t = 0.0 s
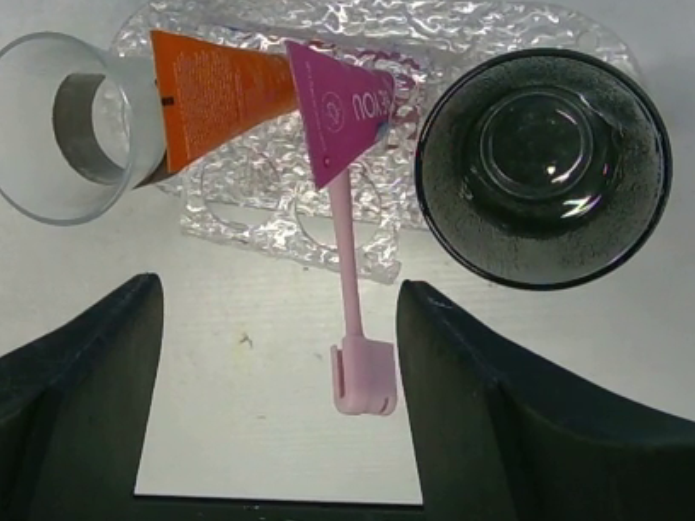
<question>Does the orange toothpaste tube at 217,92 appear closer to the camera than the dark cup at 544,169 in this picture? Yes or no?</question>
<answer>yes</answer>
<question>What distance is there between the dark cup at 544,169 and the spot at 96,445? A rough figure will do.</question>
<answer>10 inches</answer>
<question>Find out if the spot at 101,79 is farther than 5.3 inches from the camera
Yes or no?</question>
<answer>yes</answer>
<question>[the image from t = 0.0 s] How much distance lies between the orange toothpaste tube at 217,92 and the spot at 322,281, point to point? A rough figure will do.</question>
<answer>7 inches</answer>
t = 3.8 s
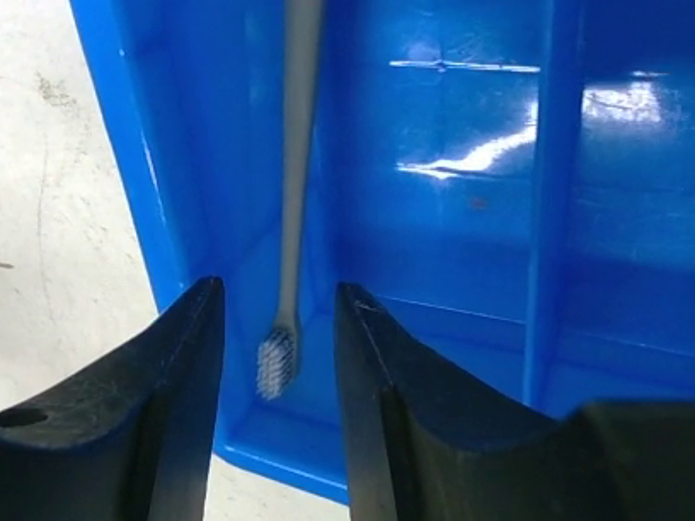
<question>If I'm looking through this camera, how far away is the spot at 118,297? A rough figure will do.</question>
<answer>13 inches</answer>
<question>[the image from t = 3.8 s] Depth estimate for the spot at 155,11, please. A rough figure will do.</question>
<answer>5 inches</answer>
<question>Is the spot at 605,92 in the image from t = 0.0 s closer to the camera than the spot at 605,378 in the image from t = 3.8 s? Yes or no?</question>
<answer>no</answer>
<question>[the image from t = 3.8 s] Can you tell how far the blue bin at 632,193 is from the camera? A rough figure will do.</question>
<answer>8 inches</answer>
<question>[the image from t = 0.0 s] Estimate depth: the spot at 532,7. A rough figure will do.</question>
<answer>13 inches</answer>
